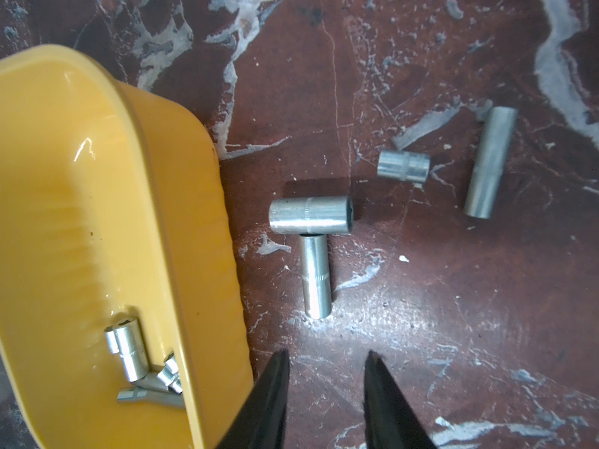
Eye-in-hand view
Prompt: How much should the end effector move right or left, up or down, and forward or back to get to the box near <67, 195>?
a) right: 0.213 m; up: 0.012 m; forward: 0.130 m b) left: 0.213 m; up: 0.012 m; forward: 0.130 m
Response: b

